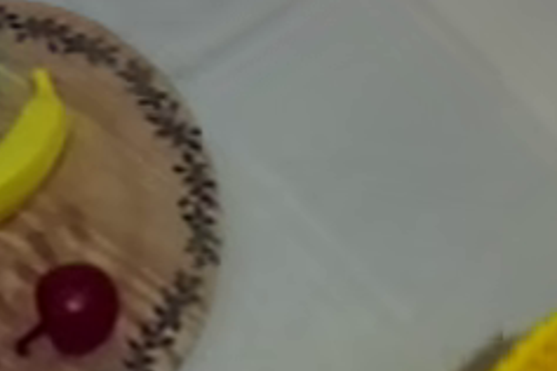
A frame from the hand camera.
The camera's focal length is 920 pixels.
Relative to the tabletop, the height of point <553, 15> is 0.070 m.
